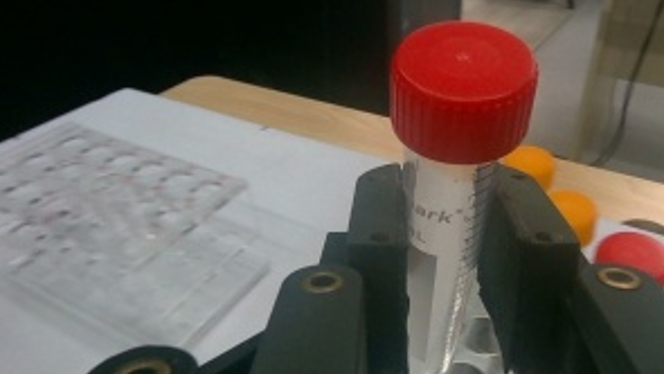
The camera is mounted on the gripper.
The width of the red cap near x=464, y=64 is 2.0 cm.
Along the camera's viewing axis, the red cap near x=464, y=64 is 6.7 cm out.
